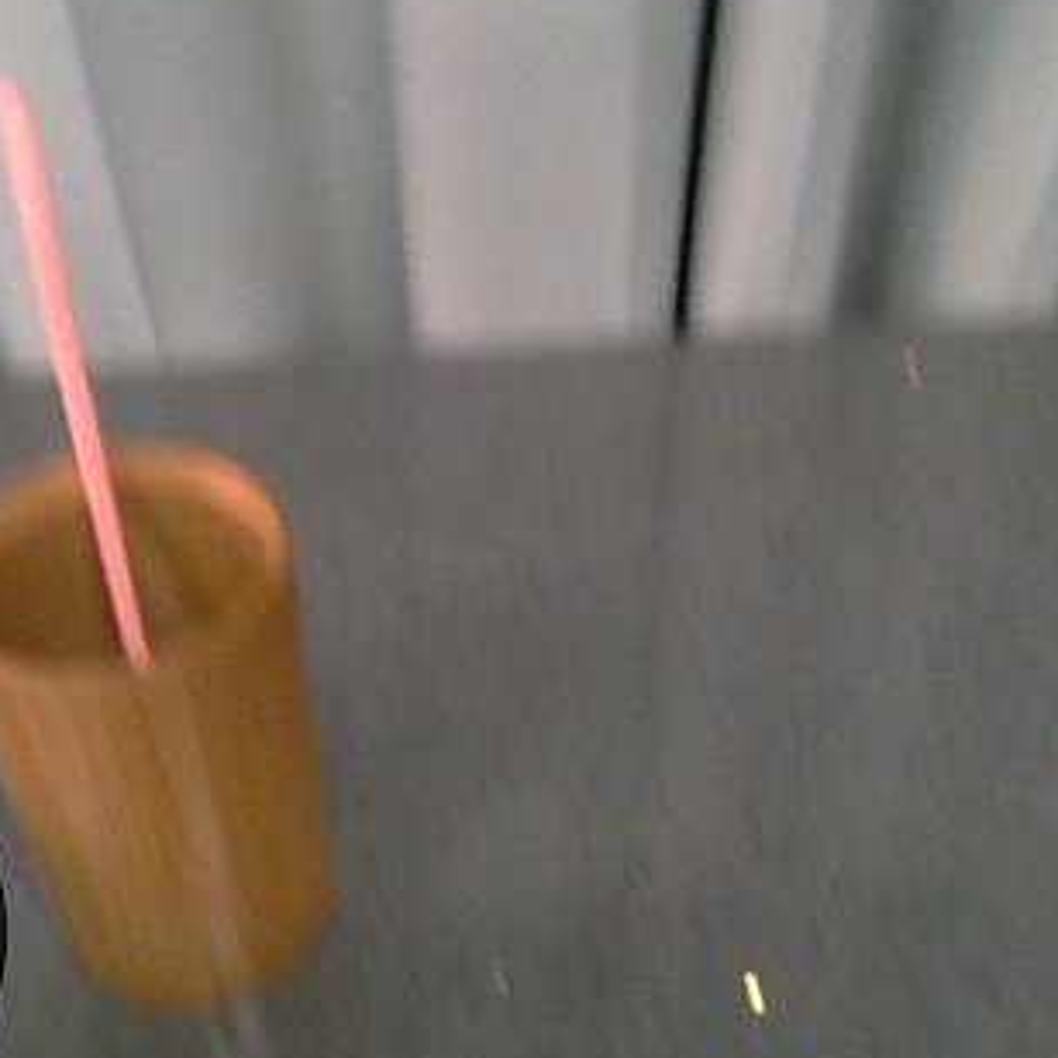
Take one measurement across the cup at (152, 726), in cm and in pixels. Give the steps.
True size: about 7.3 cm
Endpoints: (1, 782), (306, 671)
Size in the image = sqrt((306 - 1)^2 + (782 - 671)^2) = 325 px
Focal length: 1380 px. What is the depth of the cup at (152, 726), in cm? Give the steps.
Distance = focal length * true size / size in the image = 1380 * 7.3 / 325 = 31.0 cm
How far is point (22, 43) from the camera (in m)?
0.52
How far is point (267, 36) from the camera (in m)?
0.55
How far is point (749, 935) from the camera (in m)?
0.38
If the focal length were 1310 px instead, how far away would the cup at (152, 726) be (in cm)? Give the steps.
Distance = focal length * true size / size in the image = 1310 * 7.3 / 325 = 29.4 cm
